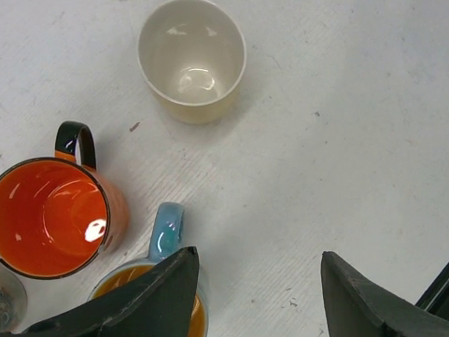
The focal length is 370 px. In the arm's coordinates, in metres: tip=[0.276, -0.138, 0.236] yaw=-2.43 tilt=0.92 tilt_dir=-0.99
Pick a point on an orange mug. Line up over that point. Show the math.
Orange mug: pixel (52, 214)
Going straight down, the gripper lands at: (230, 237)
Error right in the image ≈ -0.163 m
Error up in the image ≈ 0.022 m
Image right, in the arm's axes = (cos(yaw), sin(yaw)) = (cos(-2.43), sin(-2.43)) = (-0.757, -0.653)
Image up, in the arm's axes = (-sin(yaw), cos(yaw)) = (0.653, -0.757)
Move = error right × image right + error up × image up = -0.163 × (-0.757, -0.653) + 0.022 × (0.653, -0.757) = (0.138, 0.090) m
Goal = tip + move = (0.276, -0.138) + (0.138, 0.090) = (0.414, -0.048) m
Length of the move = √(0.138² + 0.090²) = 0.165 m
Lined up before the move (within 0.02 m)? 0.165 ≥ 0.02, so no
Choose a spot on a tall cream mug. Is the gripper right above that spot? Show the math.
Tall cream mug: pixel (191, 44)
Going straight down, the gripper lands at: (230, 237)
Error right in the image ≈ -0.038 m
Error up in the image ≈ 0.170 m
Image right, in the arm's axes = (cos(yaw), sin(yaw)) = (cos(-2.43), sin(-2.43)) = (-0.757, -0.653)
Image up, in the arm's axes = (-sin(yaw), cos(yaw)) = (0.653, -0.757)
Move = error right × image right + error up × image up = -0.038 × (-0.757, -0.653) + 0.170 × (0.653, -0.757) = (0.140, -0.104) m
Goal = tip + move = (0.276, -0.138) + (0.140, -0.104) = (0.416, -0.242) m
Length of the move = √(0.140² + (-0.104)²) = 0.174 m
Lined up (within 0.02 m)? 0.174 ≥ 0.02, so no
